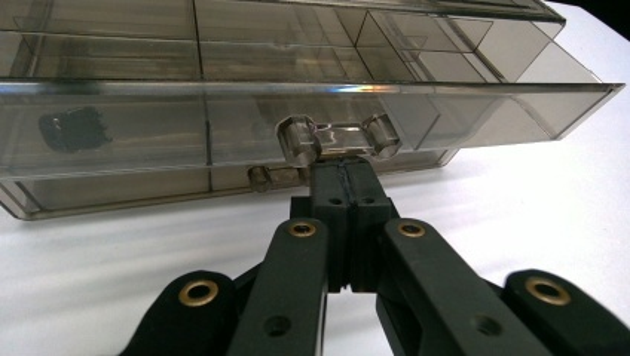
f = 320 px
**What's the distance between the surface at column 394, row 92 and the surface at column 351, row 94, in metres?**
0.013 meters

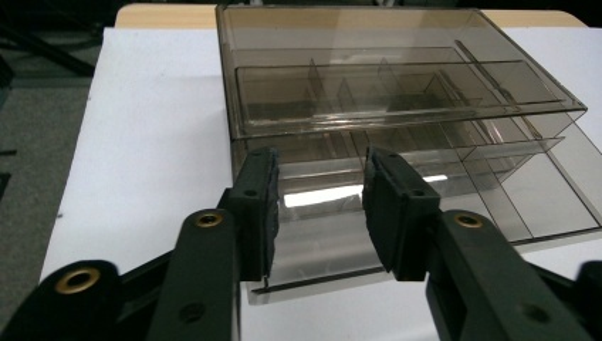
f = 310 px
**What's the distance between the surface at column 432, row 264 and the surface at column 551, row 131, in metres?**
0.211 meters

